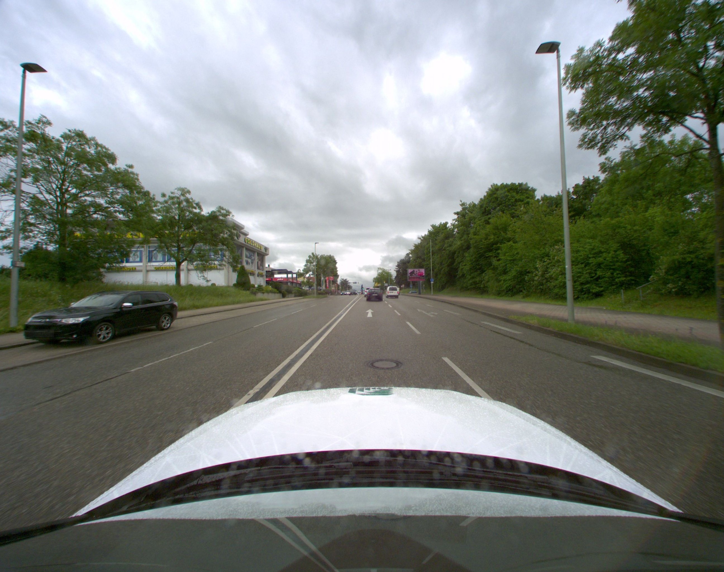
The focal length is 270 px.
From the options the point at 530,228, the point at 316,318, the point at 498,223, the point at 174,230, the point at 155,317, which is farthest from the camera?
the point at 498,223

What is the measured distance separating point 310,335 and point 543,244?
74.6ft

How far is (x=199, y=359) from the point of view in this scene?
6.25 m

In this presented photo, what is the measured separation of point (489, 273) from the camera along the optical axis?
3140 centimetres

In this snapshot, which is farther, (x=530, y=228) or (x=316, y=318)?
(x=530, y=228)

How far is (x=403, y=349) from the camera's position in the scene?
6662 mm

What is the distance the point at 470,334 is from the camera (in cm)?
872

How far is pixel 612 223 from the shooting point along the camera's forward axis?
1697 centimetres

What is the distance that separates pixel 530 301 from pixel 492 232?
14168mm

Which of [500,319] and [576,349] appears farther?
[500,319]

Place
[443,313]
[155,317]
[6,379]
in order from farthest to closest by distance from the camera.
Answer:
[443,313] → [155,317] → [6,379]

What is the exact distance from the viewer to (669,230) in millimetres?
13311

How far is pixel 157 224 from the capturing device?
2756 centimetres

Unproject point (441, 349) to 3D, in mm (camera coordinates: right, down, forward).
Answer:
(1851, 1596, 6726)

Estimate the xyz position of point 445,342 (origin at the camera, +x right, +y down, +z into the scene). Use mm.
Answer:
(2146, 1575, 7415)

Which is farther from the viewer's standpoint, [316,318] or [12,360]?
[316,318]

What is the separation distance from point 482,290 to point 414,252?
34.4m

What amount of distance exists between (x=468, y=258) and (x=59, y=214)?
3792cm

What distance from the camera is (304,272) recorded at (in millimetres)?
53758

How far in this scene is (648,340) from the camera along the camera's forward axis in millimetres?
6076

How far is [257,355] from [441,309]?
1378 cm

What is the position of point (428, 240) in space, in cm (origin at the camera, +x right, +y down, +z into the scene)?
(1345, -963, 5949)

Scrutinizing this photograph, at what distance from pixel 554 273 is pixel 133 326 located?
24.4 meters
